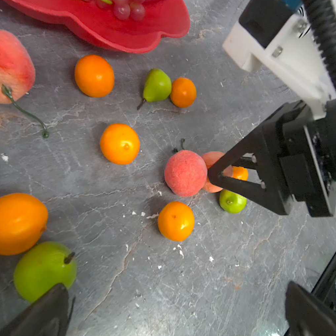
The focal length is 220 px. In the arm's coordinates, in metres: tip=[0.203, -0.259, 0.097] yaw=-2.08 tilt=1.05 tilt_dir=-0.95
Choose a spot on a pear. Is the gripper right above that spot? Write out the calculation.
Pear: pixel (43, 270)
Going straight down, the gripper lands at: (98, 288)
Gap right in the picture ≈ -0.042 m
Gap up in the picture ≈ 0.010 m
Picture right, in the arm's axes = (cos(yaw), sin(yaw)) = (cos(-2.08), sin(-2.08)) = (-0.487, -0.873)
Picture up, in the arm's axes = (-sin(yaw), cos(yaw)) = (0.873, -0.487)
Move = gap right · picture right + gap up · picture up = -0.042 · (-0.487, -0.873) + 0.010 · (0.873, -0.487) = (0.029, 0.032) m
Target = tip + move = (0.203, -0.259) + (0.029, 0.032) = (0.232, -0.227) m
Length of the move = √(0.029² + 0.032²) = 0.043 m
Lined up (within 0.02 m)? 0.043 ≥ 0.02, so no
